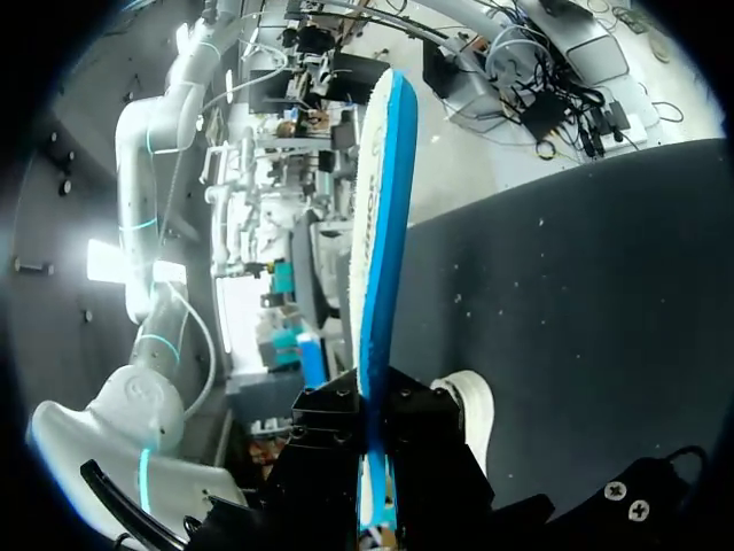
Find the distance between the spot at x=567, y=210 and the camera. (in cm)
The depth is 14.4 cm.

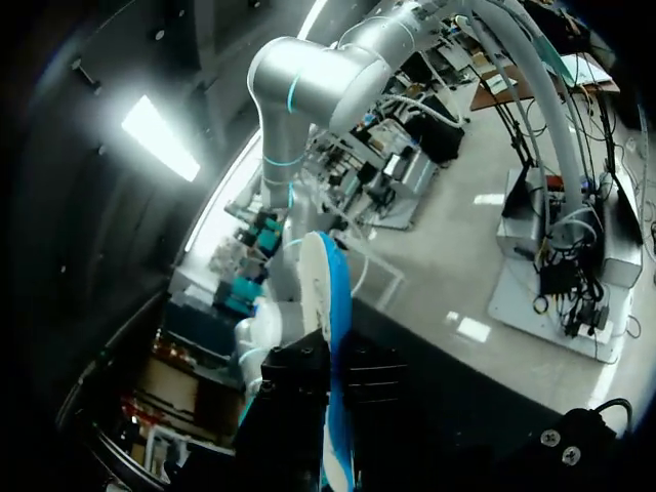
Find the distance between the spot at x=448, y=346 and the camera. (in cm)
The depth is 99.0 cm.

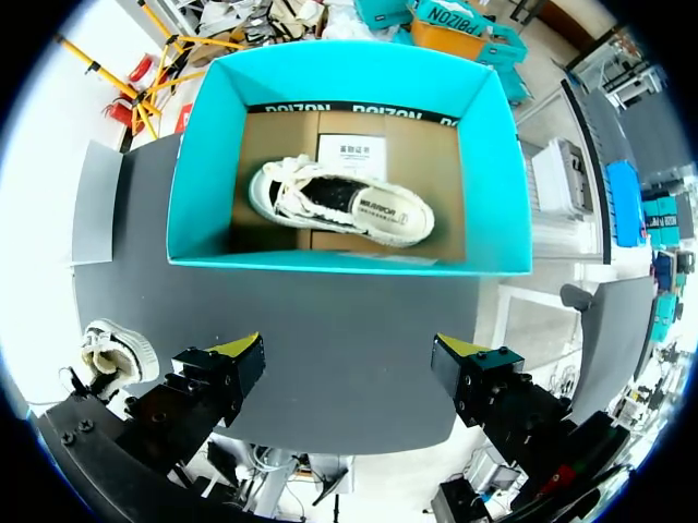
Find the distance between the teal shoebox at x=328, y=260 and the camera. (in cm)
The depth is 21.5 cm.

